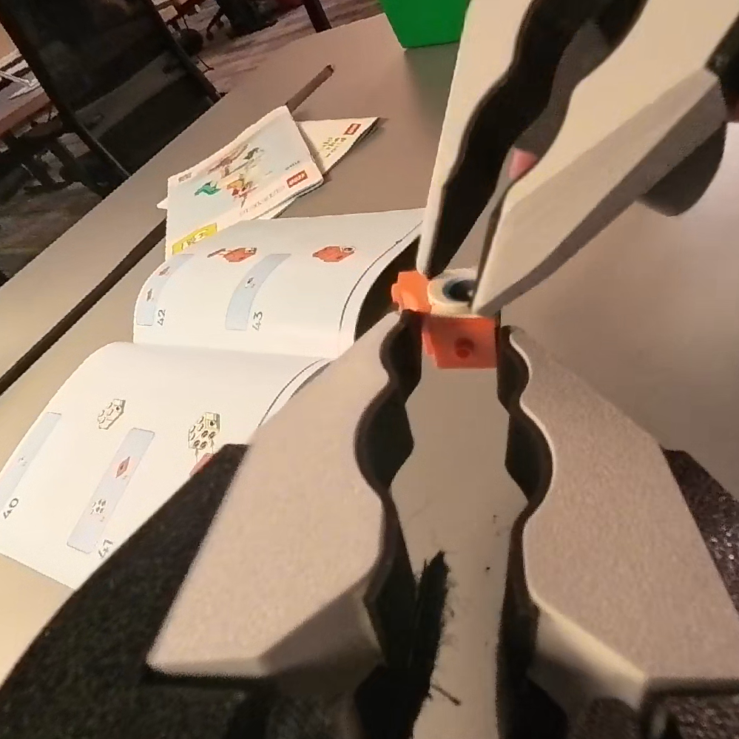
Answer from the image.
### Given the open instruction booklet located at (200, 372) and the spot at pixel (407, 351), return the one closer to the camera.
the spot at pixel (407, 351)

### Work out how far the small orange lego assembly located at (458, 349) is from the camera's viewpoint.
14.8 centimeters

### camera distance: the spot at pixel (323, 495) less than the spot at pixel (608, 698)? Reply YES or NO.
NO

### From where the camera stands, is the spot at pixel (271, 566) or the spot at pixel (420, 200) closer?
the spot at pixel (271, 566)

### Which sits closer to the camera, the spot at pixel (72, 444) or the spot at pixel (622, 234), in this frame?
the spot at pixel (622, 234)

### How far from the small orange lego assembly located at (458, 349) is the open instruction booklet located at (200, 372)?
18.3 centimeters

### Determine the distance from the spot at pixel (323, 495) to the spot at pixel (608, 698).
4.5 centimeters

